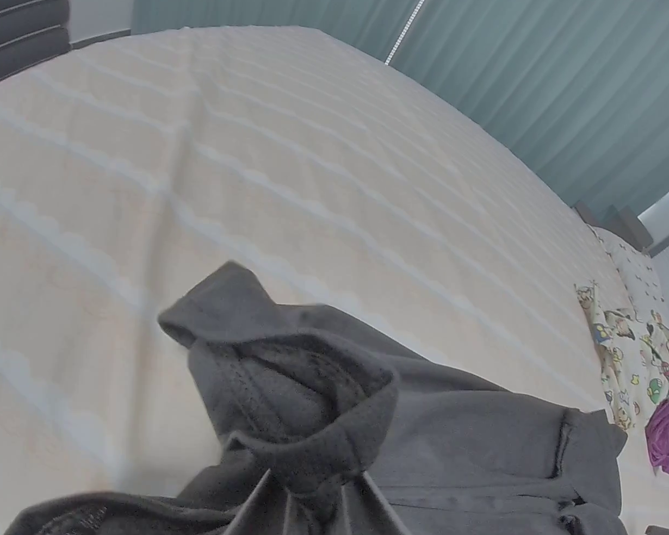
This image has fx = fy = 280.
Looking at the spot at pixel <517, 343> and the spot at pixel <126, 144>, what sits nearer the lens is the spot at pixel <126, 144>.
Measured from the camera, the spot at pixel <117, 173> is 18.4 centimeters away.
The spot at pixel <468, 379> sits 19.1 centimeters from the camera.
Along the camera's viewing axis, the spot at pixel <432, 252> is 29.2 centimeters out.
